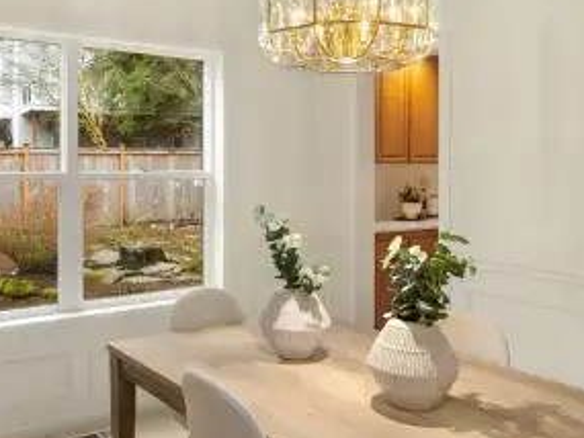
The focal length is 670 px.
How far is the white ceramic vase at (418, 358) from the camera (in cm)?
167.9
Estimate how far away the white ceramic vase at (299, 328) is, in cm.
210.3
